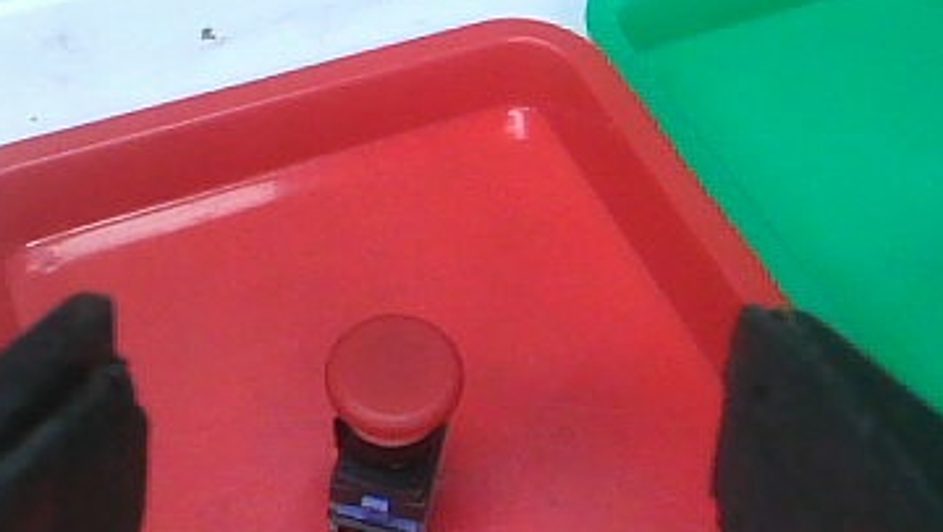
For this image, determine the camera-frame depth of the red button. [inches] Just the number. 13.7
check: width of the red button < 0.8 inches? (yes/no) no
